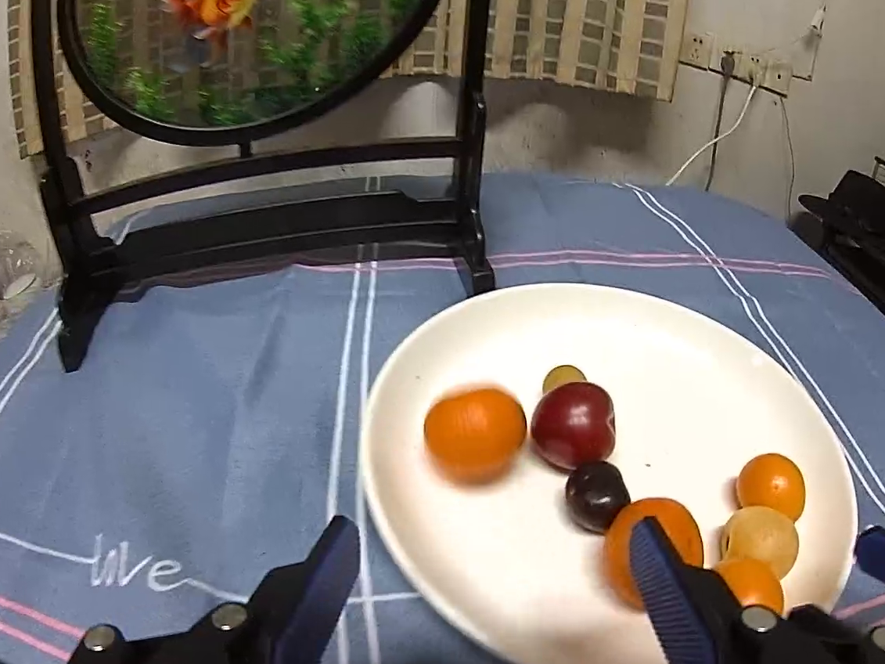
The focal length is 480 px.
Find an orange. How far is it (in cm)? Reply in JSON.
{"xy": [475, 434], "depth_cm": 20.0}
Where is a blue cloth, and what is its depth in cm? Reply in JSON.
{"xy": [178, 448], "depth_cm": 22.5}
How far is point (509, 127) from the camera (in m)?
0.90
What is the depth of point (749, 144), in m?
0.95
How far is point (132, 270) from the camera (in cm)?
31.5
